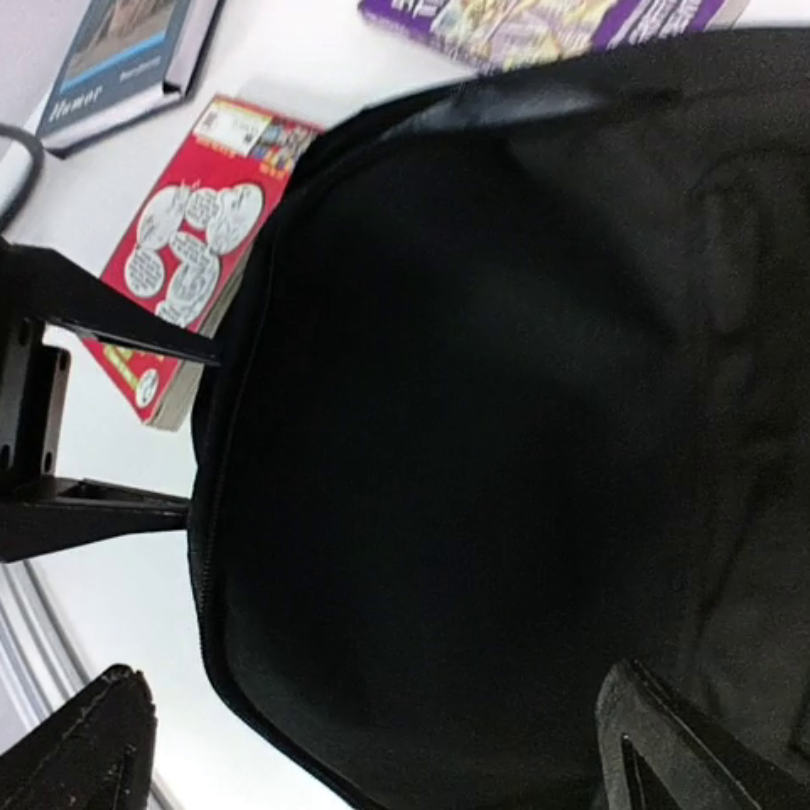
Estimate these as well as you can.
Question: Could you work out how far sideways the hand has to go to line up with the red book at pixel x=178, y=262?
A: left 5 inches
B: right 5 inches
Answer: A

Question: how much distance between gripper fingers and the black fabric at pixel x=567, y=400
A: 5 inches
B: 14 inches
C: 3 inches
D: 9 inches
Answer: A

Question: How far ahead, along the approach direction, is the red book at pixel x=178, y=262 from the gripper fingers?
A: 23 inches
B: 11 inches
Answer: B

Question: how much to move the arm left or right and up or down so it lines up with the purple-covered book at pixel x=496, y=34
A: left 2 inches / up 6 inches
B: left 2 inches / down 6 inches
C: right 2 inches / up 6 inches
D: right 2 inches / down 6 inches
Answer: C

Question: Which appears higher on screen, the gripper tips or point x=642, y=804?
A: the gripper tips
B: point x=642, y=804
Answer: A

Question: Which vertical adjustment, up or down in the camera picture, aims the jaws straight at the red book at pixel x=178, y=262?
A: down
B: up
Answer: B

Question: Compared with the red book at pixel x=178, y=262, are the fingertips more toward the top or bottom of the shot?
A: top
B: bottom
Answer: B

